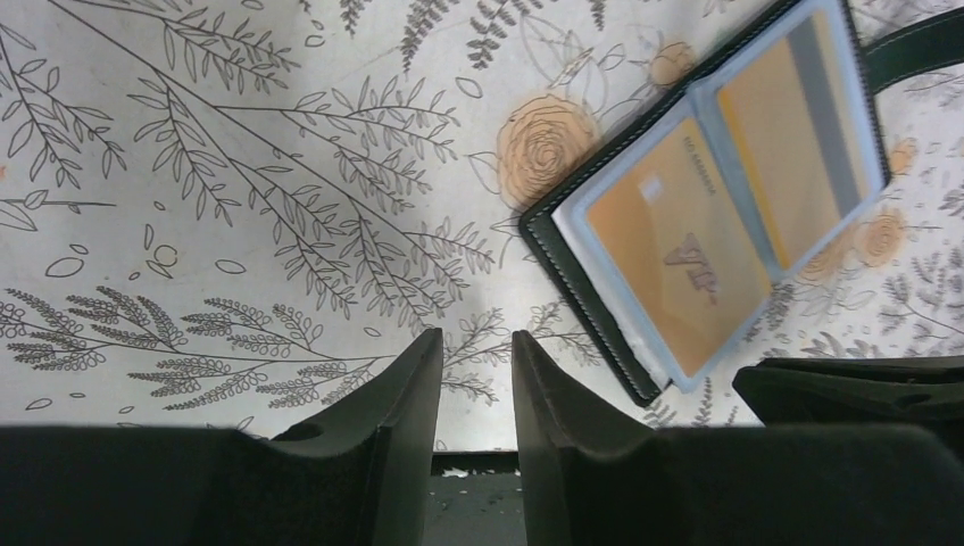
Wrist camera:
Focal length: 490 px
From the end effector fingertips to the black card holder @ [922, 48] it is 22.5 centimetres.
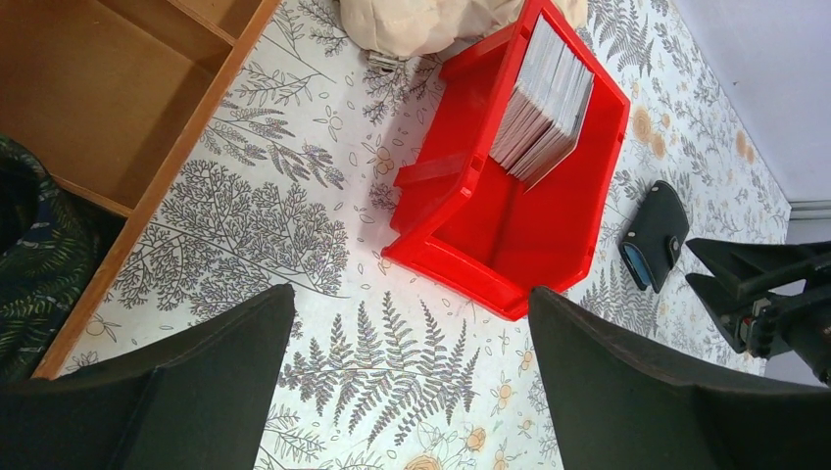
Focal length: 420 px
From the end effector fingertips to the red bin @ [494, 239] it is 19.5 centimetres.
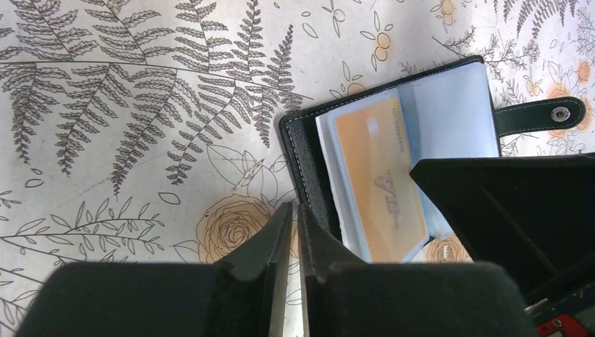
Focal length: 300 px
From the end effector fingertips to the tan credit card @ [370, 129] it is 5.6 centimetres.
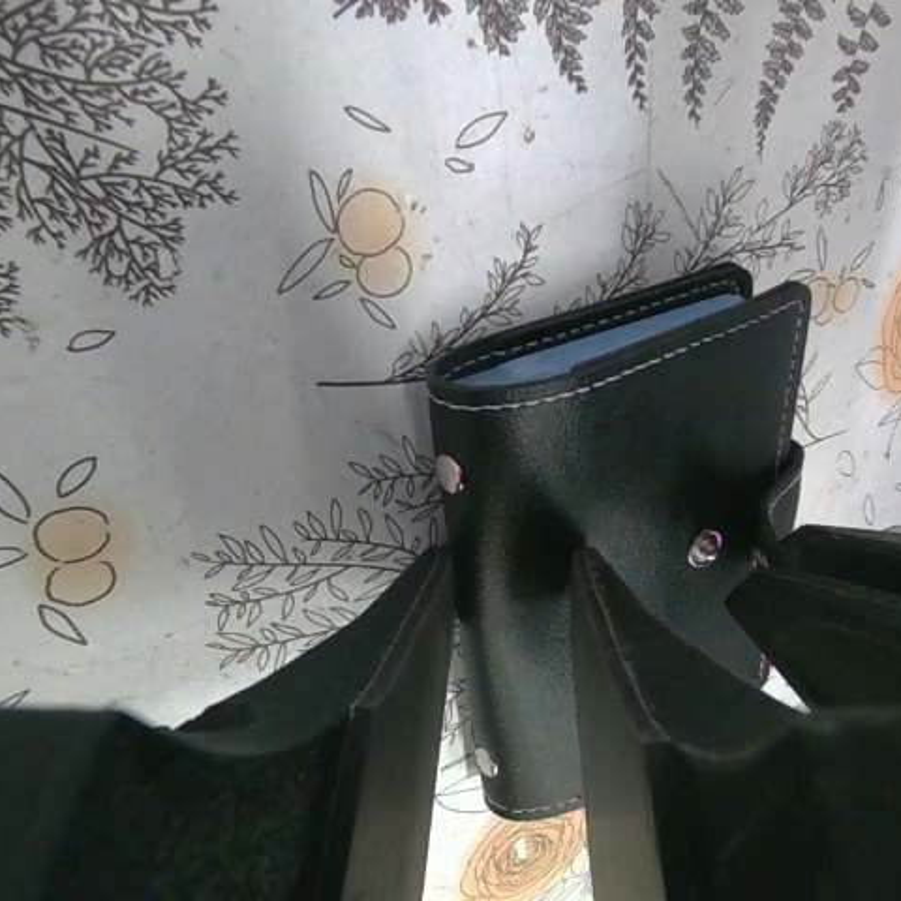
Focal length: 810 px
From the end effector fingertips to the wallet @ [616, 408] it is 3.6 centimetres.
